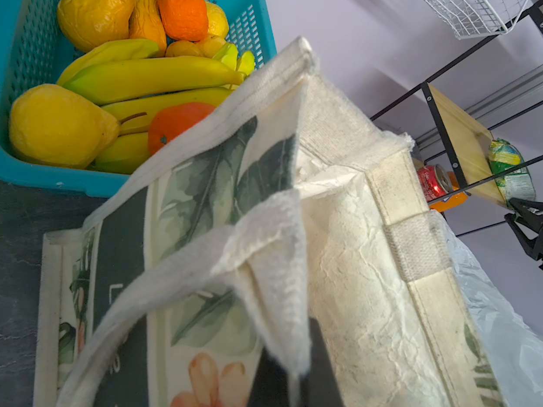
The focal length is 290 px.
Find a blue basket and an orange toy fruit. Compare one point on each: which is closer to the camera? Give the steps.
Blue basket: pixel (27, 52), depth: about 23.6 cm
Orange toy fruit: pixel (181, 4), depth: about 36.2 cm
Depths: 23.6 < 36.2
Closer: blue basket
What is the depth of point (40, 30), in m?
0.266
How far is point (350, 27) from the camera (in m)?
0.544
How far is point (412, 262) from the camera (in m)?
0.192
